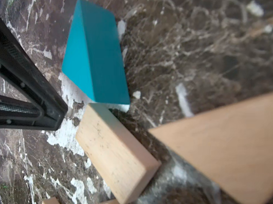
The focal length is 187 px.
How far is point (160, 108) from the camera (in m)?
0.10
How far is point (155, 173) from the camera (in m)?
0.11
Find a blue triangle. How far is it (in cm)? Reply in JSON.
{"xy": [94, 54], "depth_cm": 10.3}
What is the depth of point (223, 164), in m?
0.06
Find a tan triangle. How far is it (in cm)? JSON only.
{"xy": [251, 138], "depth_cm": 5.0}
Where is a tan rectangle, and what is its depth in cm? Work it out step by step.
Pixel: (115, 156)
Endpoints: (95, 167), (130, 133)
Size in pixels = sqrt((130 - 95)**2 + (167 - 133)**2) = 49 px
Physical size ~ 3.1 cm
Distance = focal length * physical size / size in pixels = 187 * 3.1 / 49 = 11.8 cm
